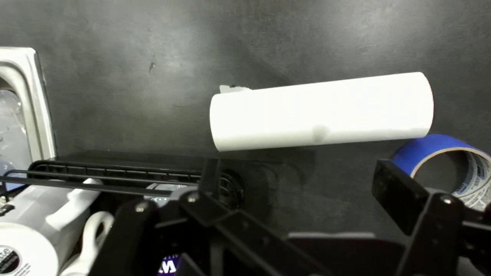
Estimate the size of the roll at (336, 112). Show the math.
True size: about 20.5 cm
Endpoints: (210, 125), (433, 103)
Size in pixels = sqrt((433 - 210)^2 + (125 - 103)^2) = 224 px
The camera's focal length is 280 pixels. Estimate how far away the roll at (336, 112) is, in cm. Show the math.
Depth = focal length * true size / size in pixels = 280 * 20.5 / 224 = 25.6 cm
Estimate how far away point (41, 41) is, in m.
0.37
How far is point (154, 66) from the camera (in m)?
0.35
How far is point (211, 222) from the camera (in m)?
0.09
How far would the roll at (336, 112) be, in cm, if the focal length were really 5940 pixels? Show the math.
Depth = focal length * true size / size in pixels = 5940 * 20.5 / 224 = 543.6 cm
